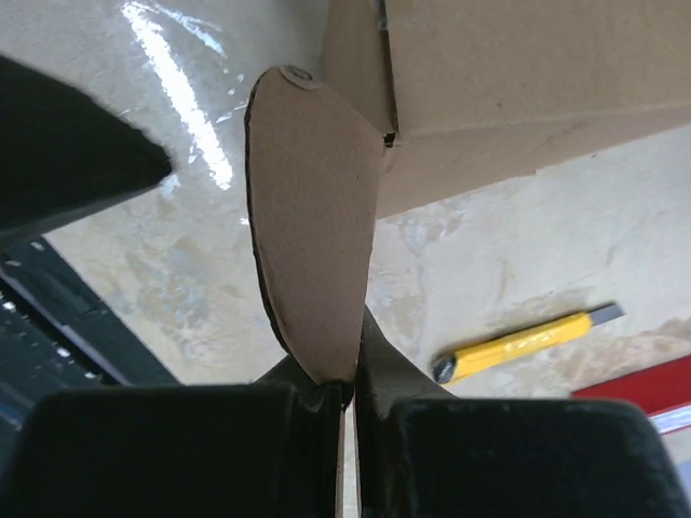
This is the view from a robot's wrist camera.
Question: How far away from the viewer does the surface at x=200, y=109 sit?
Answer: 7.7 inches

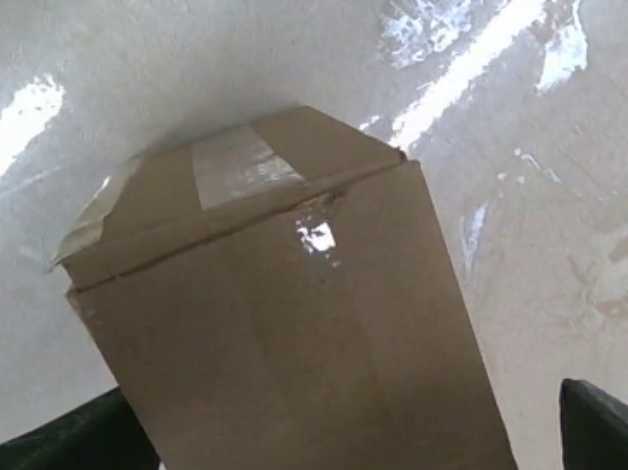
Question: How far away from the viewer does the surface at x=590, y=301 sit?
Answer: 10.0 inches

